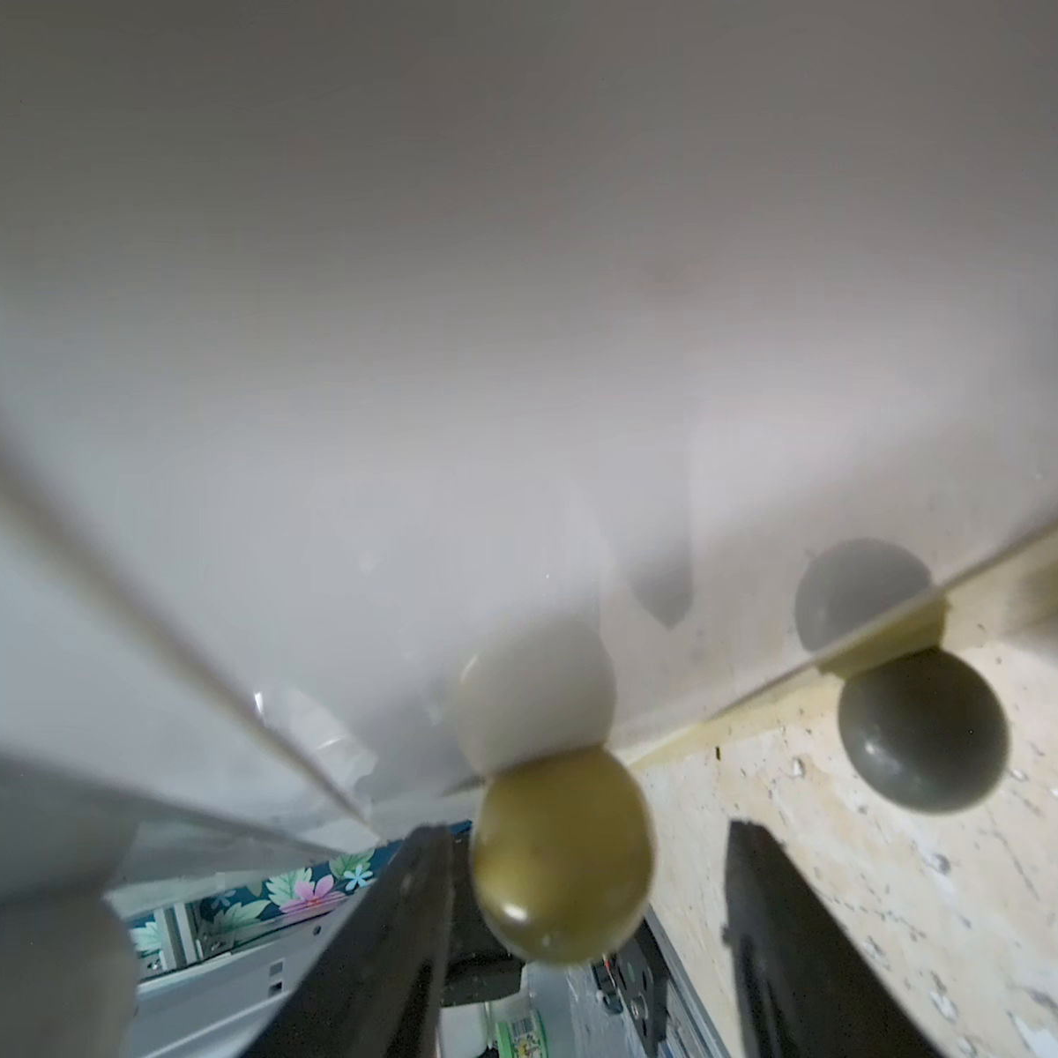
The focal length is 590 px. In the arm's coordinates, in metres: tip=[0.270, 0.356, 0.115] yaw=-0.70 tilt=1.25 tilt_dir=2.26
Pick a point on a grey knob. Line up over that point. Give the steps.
Grey knob: at (923, 733)
Spot straight below the gripper: (864, 774)
Error right in the picture ≈ 0.007 m
Error up in the picture ≈ 0.012 m
Picture right, in the arm's axes = (cos(yaw), sin(yaw)) = (cos(-0.70), sin(-0.70)) = (0.765, -0.644)
Picture up, in the arm's axes = (-sin(yaw), cos(yaw)) = (0.644, 0.765)
Move = error right × picture right + error up × picture up = 0.007 × (0.765, -0.644) + 0.012 × (0.644, 0.765) = (0.013, 0.005) m
Goal = tip + move = (0.270, 0.356) + (0.013, 0.005) = (0.283, 0.361) m
Distance to move = √(0.013² + 0.005²) = 0.014 m
Lined up before the move (within 0.02 m)? 0.014 < 0.02, so yes
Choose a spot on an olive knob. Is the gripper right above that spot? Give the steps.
Olive knob: at (562, 853)
Spot straight below the gripper: (864, 774)
Error right in the picture ≈ 0.007 m (measured parallel to the ground, though from here the point appears left of the landing spot)
Error up in the picture ≈ 0.009 m (measured parallel to the ground, though from here the point appears below the landing spot)
Picture right, in the arm's axes = (cos(yaw), sin(yaw)) = (cos(-0.70), sin(-0.70)) = (0.765, -0.644)
Picture up, in the arm's axes = (-sin(yaw), cos(yaw)) = (0.644, 0.765)
Move = error right × picture right + error up × picture up = 0.007 × (0.765, -0.644) + 0.009 × (0.644, 0.765) = (0.011, 0.002) m
Goal = tip + move = (0.270, 0.356) + (0.011, 0.002) = (0.281, 0.358) m
Distance to move = √(0.011² + 0.002²) = 0.011 m
Lined up (within 0.02 m)? 0.011 < 0.02, so yes
